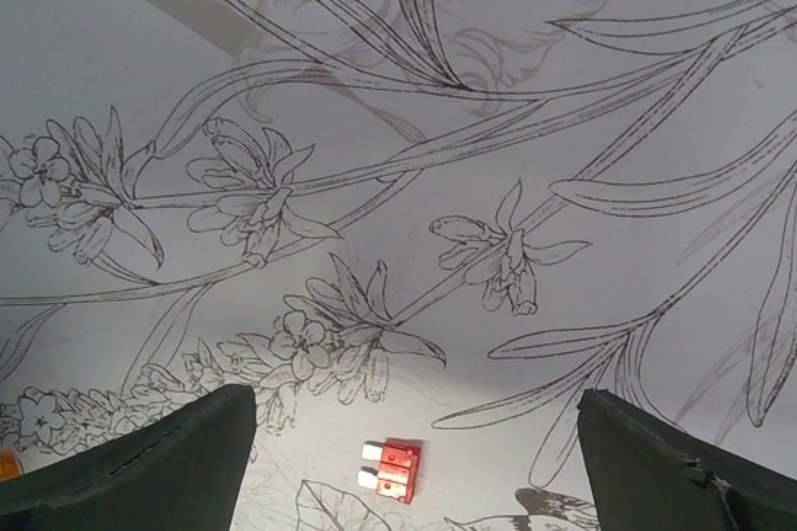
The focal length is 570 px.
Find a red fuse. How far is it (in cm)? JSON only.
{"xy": [396, 456], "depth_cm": 18.5}
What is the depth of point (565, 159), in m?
0.16
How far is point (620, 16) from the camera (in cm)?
15.5
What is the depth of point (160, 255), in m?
0.18
